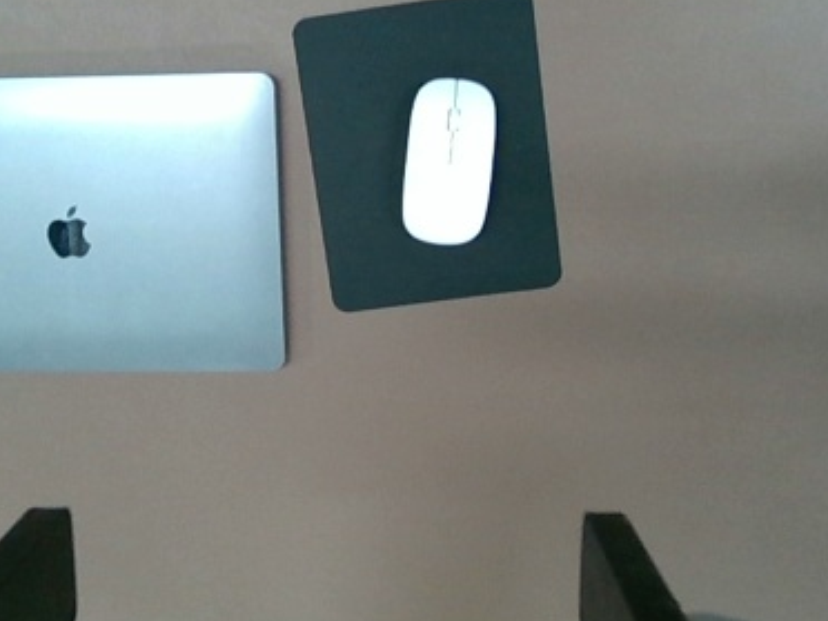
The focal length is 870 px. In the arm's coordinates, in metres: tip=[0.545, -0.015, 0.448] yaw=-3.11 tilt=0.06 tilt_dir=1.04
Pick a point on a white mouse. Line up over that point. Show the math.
White mouse: at (455, 110)
Going straight down, the gripper lands at: (387, 230)
Gap right in the image: about 0.047 m
Gap up in the image: about 0.083 m
Image right, in the arm's axes = (cos(yaw), sin(yaw)) = (cos(-3.11), sin(-3.11)) = (-1.000, -0.032)
Image up, in the arm's axes = (-sin(yaw), cos(yaw)) = (0.032, -1.000)
Move = gap right * image right + gap up * image up = 0.047 * (-1.000, -0.032) + 0.083 * (0.032, -1.000) = (-0.044, -0.085) m
Target = tip + move = (0.545, -0.015) + (-0.044, -0.085) = (0.501, -0.100) m
Distance to move = sqrt((-0.044)^2 + (-0.085)^2) = 0.096 m
Lined up before moving (within 0.02 m)? 0.096 >= 0.02, so no
